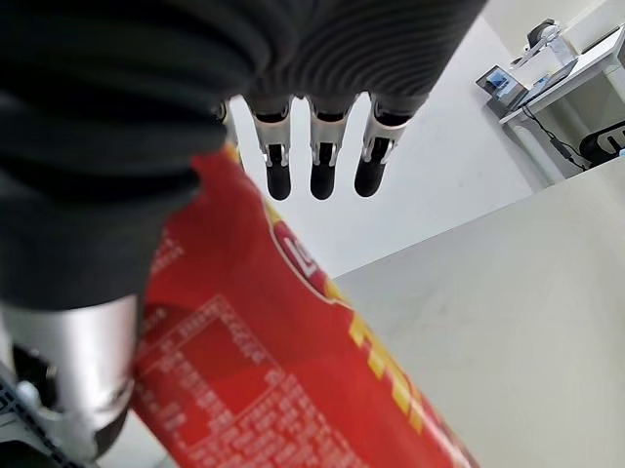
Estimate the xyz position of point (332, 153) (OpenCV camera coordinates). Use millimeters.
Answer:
(19, -53, 172)

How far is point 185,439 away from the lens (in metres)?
0.09

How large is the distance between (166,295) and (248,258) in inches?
0.99

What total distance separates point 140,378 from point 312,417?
0.163ft

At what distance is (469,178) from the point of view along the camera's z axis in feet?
3.67

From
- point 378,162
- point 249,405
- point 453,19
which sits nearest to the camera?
point 453,19

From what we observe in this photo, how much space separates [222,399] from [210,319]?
0.073 feet

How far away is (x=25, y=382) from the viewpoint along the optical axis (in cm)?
6.3

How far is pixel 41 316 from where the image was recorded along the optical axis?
5.5 cm

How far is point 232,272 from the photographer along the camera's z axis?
91mm

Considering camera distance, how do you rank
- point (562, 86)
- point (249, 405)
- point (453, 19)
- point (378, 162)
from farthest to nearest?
point (562, 86), point (378, 162), point (249, 405), point (453, 19)

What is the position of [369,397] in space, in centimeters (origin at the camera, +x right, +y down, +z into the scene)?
(2.1, 4.4, 9.2)

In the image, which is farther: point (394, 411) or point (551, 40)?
point (551, 40)

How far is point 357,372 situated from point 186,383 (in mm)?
50

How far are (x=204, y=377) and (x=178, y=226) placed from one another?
44 mm

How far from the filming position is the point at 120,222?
50mm

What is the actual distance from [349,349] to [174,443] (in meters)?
0.06

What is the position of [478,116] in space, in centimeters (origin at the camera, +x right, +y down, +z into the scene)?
(71.1, -52.3, 122.0)

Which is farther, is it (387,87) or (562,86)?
(562,86)

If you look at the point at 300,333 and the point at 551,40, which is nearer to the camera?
the point at 300,333

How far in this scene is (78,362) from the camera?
61 mm

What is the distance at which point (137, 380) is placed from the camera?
3.33 inches

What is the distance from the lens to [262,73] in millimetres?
68
